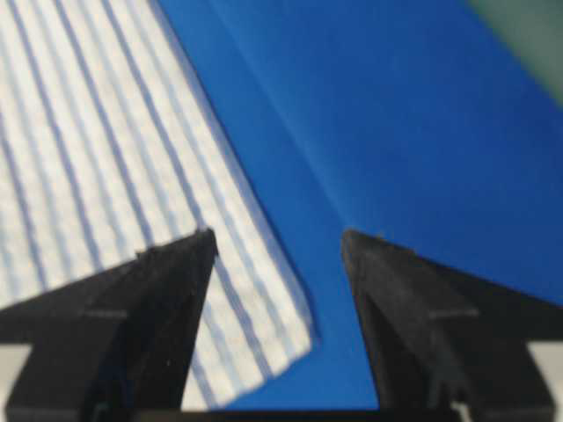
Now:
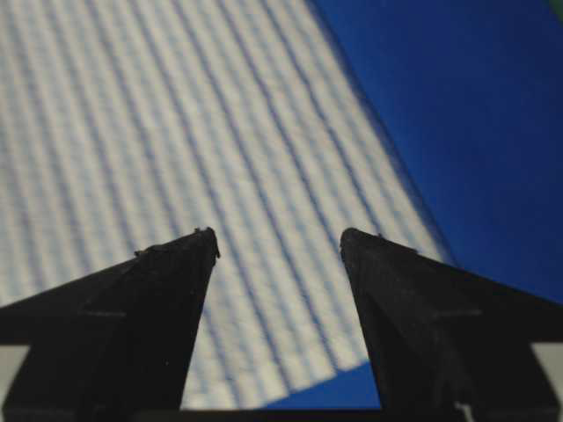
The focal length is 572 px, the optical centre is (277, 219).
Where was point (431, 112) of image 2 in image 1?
[350, 117]
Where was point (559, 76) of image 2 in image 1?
[488, 70]
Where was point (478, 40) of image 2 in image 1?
[397, 38]
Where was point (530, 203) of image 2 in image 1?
[466, 208]
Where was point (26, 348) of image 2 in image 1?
on the gripper
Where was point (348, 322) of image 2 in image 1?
[262, 359]
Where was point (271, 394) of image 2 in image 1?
out of view
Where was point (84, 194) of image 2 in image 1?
out of view
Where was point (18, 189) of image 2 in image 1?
out of view
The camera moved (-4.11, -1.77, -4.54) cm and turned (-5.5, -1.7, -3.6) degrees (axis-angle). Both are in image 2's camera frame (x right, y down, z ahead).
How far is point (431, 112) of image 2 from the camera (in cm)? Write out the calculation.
In image 1: (350, 117)
Lens distortion: small
Without the rotation = (350, 117) rotated by (5.5, 1.7, 3.6) degrees = (377, 64)
Shift in x = 377 - 431 = -54 px
Pixels from centre = 377 - 277 = 100 px
Depth = (focal length × move right - pixels from centre × move ahead) / shift = (572 × (-4.11) - 100 × (-4.54)) / (-54) = (-2350.92 - (-454)) / (-54) = -1896.92 / (-54) = 35.1 cm
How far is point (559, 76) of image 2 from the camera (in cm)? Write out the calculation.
In image 1: (488, 70)
Lens distortion: small
Without the rotation = (488, 70) rotated by (5.5, 1.7, 3.6) degrees = (525, 22)
Shift in y = 22 - 76 = -54 px
Pixels from centre = 22 - 219 = -197 px
Depth = (focal length × move down - pixels from centre × move ahead) / shift = (572 × (-1.77) - (-197) × (-4.54)) / (-54) = (-1012.44 - 894.38) / (-54) = -1906.82 / (-54) = 35.3 cm
